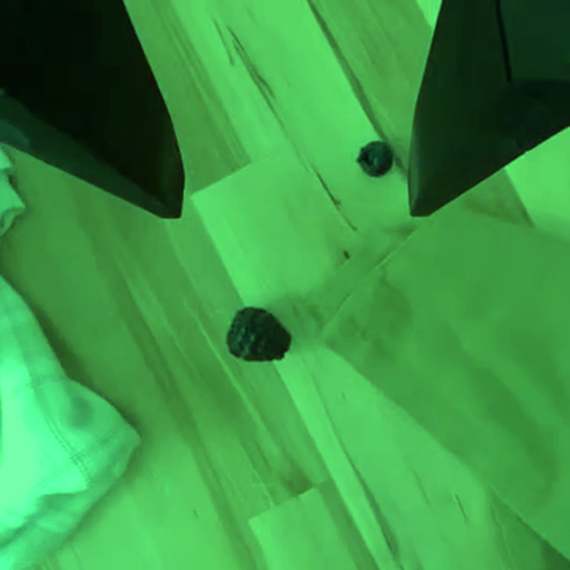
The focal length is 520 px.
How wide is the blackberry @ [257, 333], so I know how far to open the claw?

Best guess: 2.7 cm.

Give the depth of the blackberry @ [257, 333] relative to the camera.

Looks like 21.5 cm.

